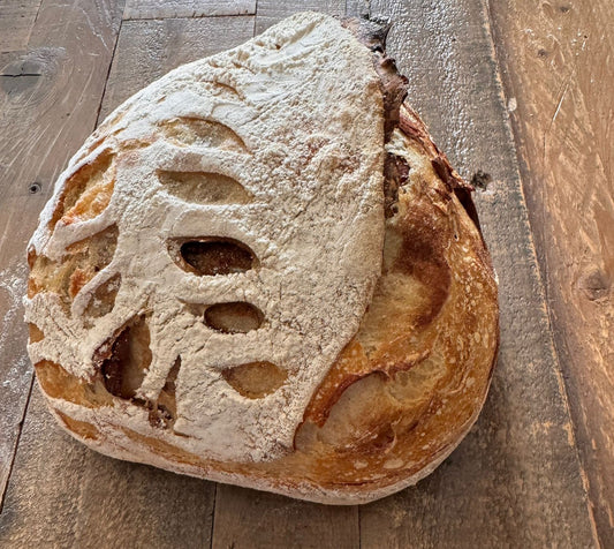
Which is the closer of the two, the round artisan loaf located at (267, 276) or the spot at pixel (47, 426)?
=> Between the round artisan loaf located at (267, 276) and the spot at pixel (47, 426), the one more in the foreground is the round artisan loaf located at (267, 276).
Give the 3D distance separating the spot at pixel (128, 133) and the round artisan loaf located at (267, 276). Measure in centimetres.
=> The spot at pixel (128, 133) and the round artisan loaf located at (267, 276) sit about 11.4 cm from each other.
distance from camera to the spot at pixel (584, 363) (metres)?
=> Measured from the camera, the spot at pixel (584, 363) is 0.552 m away.
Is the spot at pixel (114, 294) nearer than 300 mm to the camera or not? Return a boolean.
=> False
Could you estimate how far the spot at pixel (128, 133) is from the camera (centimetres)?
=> The spot at pixel (128, 133) sits 48.6 cm from the camera.
